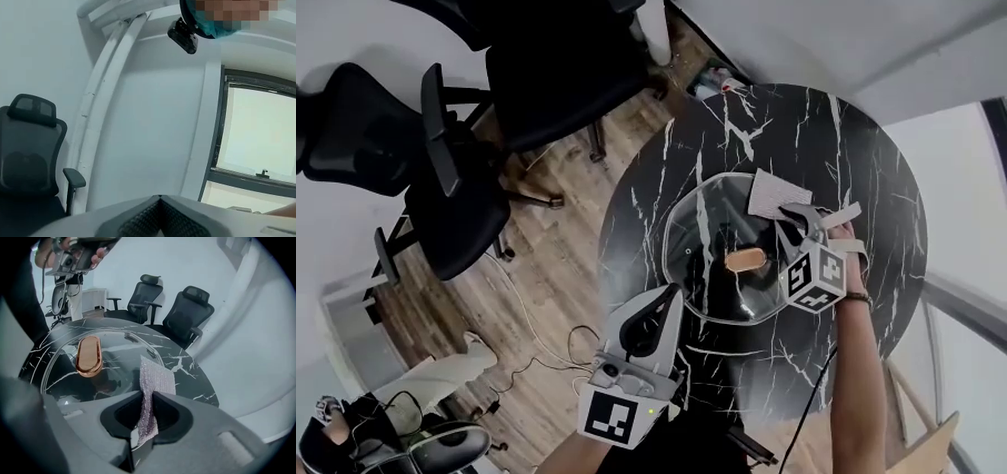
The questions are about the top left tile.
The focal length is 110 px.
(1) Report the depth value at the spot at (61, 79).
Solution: 88.7 centimeters
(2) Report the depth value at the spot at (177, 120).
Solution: 66.7 centimeters
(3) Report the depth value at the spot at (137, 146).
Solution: 74.2 centimeters
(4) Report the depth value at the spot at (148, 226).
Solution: 6.9 centimeters
